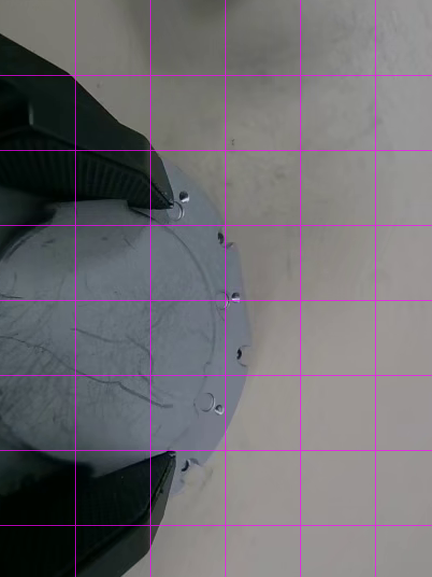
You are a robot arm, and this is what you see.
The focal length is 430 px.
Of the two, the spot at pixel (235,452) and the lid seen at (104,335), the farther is the spot at pixel (235,452).
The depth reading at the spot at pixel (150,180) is 0.081 metres.
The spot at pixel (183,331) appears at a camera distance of 0.097 metres.
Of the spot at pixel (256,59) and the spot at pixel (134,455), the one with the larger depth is the spot at pixel (256,59).
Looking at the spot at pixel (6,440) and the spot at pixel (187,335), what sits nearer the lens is the spot at pixel (6,440).
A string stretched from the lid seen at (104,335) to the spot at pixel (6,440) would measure 0.026 metres.
